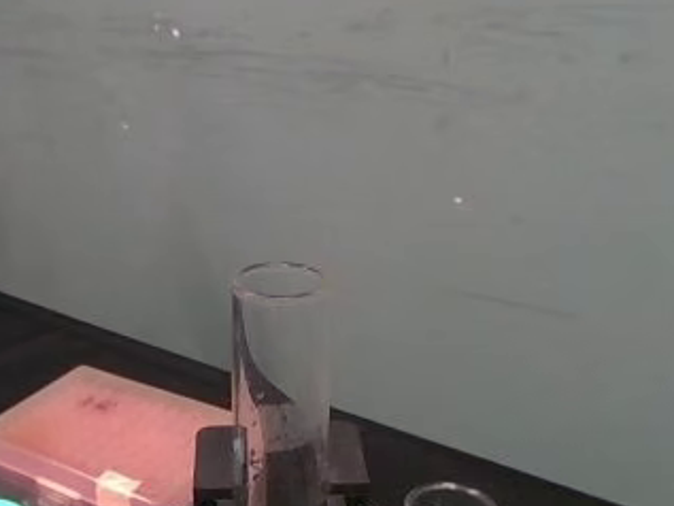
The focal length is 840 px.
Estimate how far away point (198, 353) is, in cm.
100.4
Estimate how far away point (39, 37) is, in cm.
104.1
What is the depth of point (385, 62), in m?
0.771
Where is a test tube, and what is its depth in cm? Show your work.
Pixel: (283, 388)
Edges: (243, 443), (326, 442)
Apparent size = sqrt((326 - 243)**2 + (443 - 442)**2) = 83 px
Physical size ~ 1.5 cm
Distance from the camera = focal length * physical size / apparent size = 840 * 1.5 / 83 = 15.2 cm
